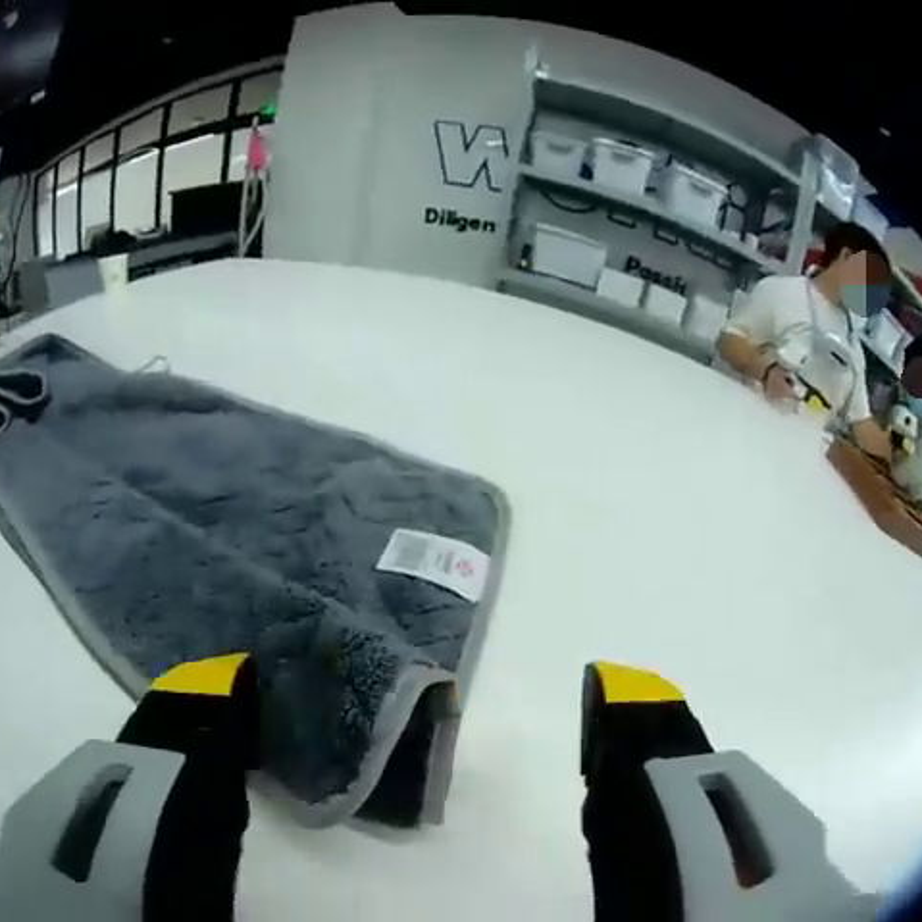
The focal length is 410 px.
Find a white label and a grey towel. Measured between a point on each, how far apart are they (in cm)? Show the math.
White label: pixel (449, 563), depth ≈ 19.4 cm
Grey towel: pixel (193, 520), depth ≈ 18.5 cm
Offset across the image ≈ 13.0 cm
Depth offset = 19.4 - 18.5 = 0.9 cm
Total distance = √(offset across the image² + depth offset²) = √(13.0² + 0.9²) = 13.0 cm
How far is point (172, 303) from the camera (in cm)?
57.8
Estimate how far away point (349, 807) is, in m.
0.072
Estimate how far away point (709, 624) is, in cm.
17.8
